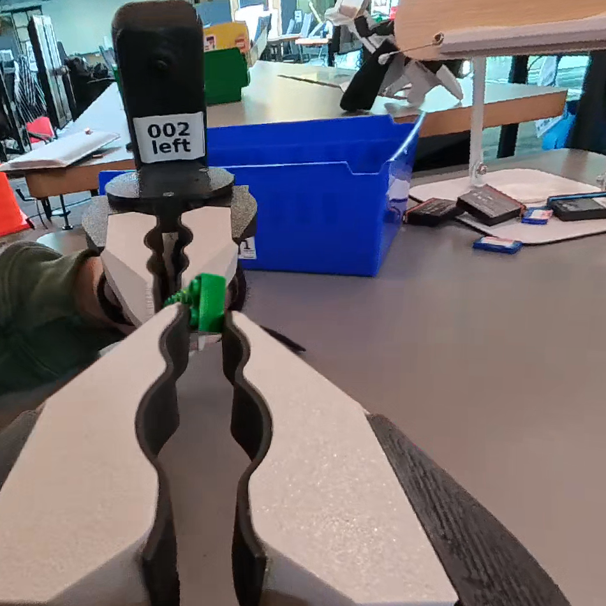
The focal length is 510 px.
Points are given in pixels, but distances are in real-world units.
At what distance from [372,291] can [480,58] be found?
0.311 meters

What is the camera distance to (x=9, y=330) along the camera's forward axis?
0.326 m

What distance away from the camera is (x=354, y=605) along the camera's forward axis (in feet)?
0.204

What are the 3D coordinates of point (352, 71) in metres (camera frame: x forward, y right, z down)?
(1.476, 0.103, -0.592)

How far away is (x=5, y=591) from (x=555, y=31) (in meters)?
0.597

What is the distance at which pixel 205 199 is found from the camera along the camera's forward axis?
0.278 meters

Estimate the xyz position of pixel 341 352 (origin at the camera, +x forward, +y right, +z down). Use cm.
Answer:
(37.6, 2.3, 3.8)

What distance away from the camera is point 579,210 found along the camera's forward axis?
1.843 feet

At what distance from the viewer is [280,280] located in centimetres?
49.2

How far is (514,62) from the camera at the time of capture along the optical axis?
3.031 metres

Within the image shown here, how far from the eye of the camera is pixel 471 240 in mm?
549

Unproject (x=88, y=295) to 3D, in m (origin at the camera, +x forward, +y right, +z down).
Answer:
(0.326, -0.146, -0.004)

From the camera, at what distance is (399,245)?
552 millimetres

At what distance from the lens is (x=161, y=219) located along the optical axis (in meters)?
0.274
